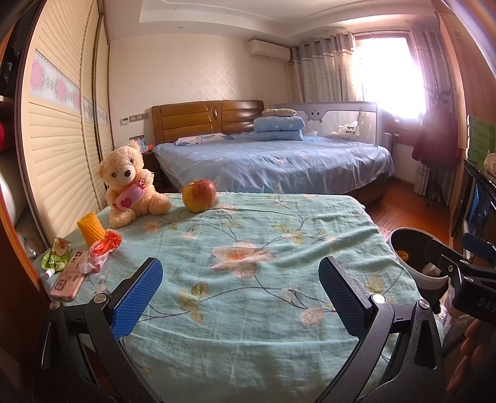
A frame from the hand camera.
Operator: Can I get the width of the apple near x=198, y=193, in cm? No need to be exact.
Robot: Approx. 9 cm
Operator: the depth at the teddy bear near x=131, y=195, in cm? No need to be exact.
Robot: Approx. 43 cm
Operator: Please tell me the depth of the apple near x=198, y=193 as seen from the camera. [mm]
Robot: Approx. 471 mm
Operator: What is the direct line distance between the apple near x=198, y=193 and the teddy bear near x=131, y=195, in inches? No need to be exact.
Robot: Approx. 7 in
